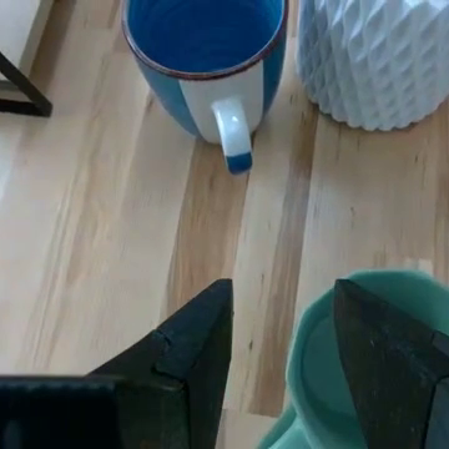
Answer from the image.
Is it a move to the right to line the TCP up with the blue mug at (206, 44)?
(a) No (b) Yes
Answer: (a) No
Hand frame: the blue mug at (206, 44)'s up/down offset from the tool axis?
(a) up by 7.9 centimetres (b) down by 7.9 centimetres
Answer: (a) up by 7.9 centimetres
